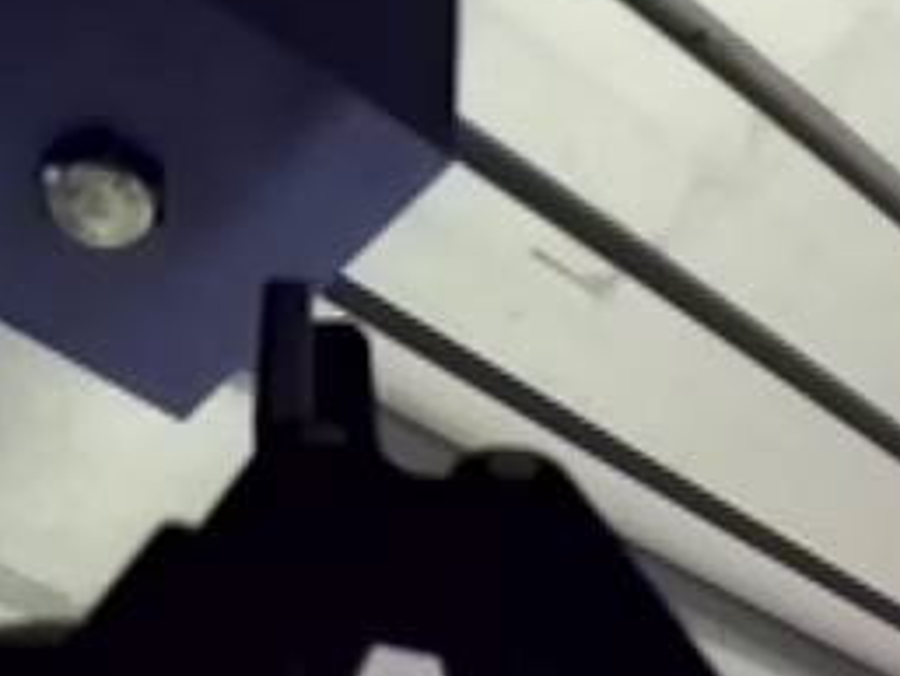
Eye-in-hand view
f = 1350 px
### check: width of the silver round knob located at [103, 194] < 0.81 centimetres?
no

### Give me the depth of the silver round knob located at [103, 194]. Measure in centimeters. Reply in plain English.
Estimated at 19.5 centimetres.

